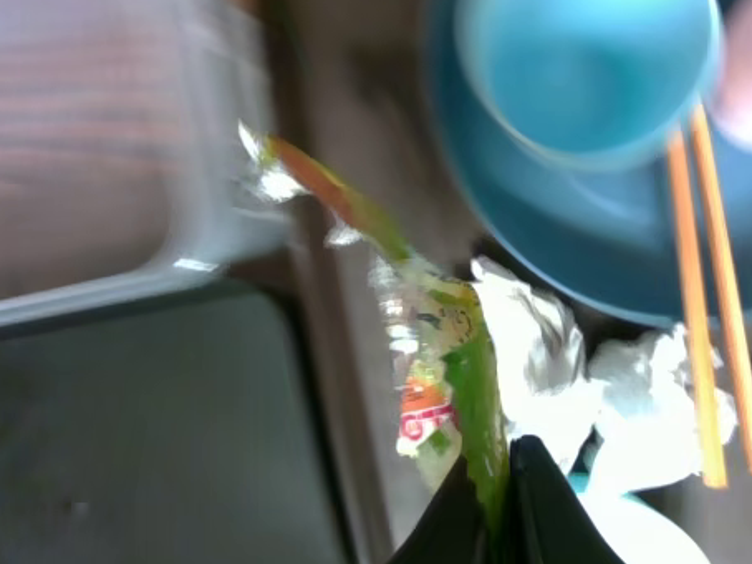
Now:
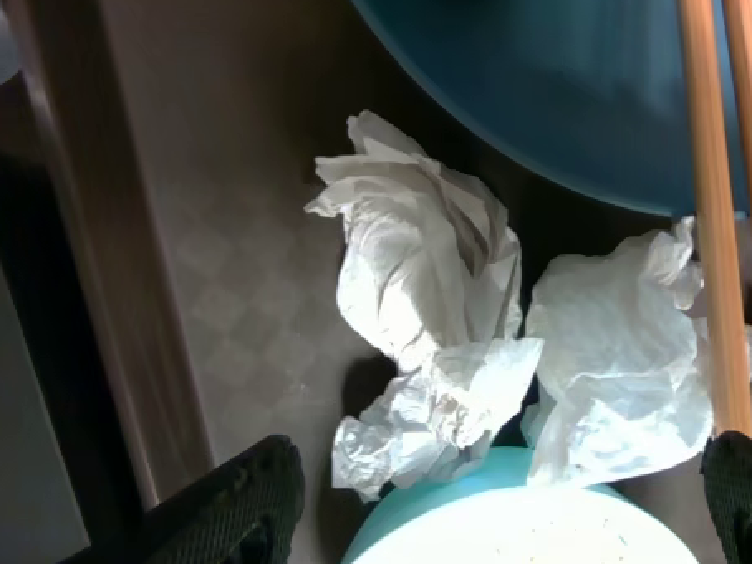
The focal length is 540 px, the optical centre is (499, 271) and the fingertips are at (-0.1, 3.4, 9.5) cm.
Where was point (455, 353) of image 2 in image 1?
[544, 407]
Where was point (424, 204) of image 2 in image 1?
[521, 312]
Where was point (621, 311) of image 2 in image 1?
[643, 381]
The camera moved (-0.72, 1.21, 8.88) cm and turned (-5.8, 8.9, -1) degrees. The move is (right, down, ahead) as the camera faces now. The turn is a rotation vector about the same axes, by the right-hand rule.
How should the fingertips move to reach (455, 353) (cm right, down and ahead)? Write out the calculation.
Match in image 1: (544, 407)
Lens distortion: small
With the camera's turn undone = (544, 407) rotated by (5.8, -8.9, 1) degrees = (458, 350)
Parallax in x = 458 - 455 = 3 px, too small to triangulate
Estimated depth ≈ 13.7 cm
Right of the camera = (x - centre x) · depth / focal length = (455 - 499) · 13.7 / 540 = -1.1 cm
Down from the camera = (y - centre y) · depth / focal length = (353 - 271) · 13.7 / 540 = 2.1 cm
From the fingertips = (right, down, depth) - fingertips = (-1.1, 2.1, 13.7) - (-0.1, 3.4, 9.5) = (-1.0, -1.3, 4.2) cm
If I closed now, would that point be between the fingertips? no
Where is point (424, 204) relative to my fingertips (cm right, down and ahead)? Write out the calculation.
Match in image 1: (521, 312)
Lens distortion: small
With the camera's turn undone = (521, 312) rotated by (5.8, -8.9, 1) degrees = (437, 257)
Parallax in y = 257 - 204 = 53 px
Pixels from centre = 257 - 271 = -14 px
Depth = (focal length · move down - pixels from centre · move ahead) / parallax = (540 · 1.21 - (-14) · 8.88) / 53 = (653.4 - (-124.32)) / 53 = 777.72 / 53 = 14.7 cm
Right of the camera = (x - centre x) · depth / focal length = (424 - 499) · 14.7 / 540 = -2.0 cm
Down from the camera = (y - centre y) · depth / focal length = (204 - 271) · 14.7 / 540 = -1.8 cm
From the fingertips = (right, down, depth) - fingertips = (-2.0, -1.8, 14.7) - (-0.1, 3.4, 9.5) = (-1.9, -5.2, 5.2) cm
If I closed now, would that point be between the fingertips? no
